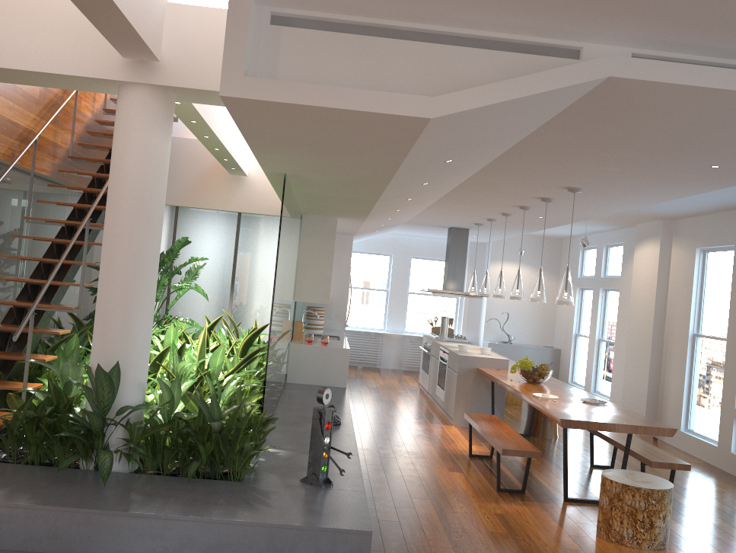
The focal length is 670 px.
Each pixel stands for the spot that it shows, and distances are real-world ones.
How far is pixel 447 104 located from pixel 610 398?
8.08 m

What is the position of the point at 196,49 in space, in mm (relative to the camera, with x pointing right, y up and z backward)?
(-980, 1300, -3841)

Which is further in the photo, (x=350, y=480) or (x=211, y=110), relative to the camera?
(x=211, y=110)

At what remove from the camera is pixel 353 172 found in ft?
14.3

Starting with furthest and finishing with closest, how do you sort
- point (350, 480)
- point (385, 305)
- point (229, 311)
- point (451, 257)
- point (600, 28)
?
point (385, 305) > point (451, 257) > point (229, 311) > point (350, 480) > point (600, 28)

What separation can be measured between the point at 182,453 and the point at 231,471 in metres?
0.31

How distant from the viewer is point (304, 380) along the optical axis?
7573mm

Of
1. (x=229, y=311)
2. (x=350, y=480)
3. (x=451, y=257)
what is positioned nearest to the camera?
(x=350, y=480)

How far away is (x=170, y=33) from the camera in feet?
12.6

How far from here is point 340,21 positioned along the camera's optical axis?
2.93 m

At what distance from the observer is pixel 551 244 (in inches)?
488

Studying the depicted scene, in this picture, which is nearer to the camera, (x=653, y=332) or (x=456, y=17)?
(x=456, y=17)

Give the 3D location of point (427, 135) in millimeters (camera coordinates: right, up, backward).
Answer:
(278, 663, -3163)

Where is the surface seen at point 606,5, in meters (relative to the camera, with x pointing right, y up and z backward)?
(0.92, 1.04, -2.59)

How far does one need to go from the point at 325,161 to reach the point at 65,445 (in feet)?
7.17

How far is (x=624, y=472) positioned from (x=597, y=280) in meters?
6.27

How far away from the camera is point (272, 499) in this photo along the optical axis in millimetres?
3596

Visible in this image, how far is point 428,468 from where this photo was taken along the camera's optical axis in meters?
5.92

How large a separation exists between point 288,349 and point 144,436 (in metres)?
3.64

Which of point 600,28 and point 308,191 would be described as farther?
point 308,191

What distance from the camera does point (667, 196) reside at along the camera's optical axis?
5.66 meters

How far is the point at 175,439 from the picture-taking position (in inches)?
152

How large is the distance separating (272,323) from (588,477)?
133 inches
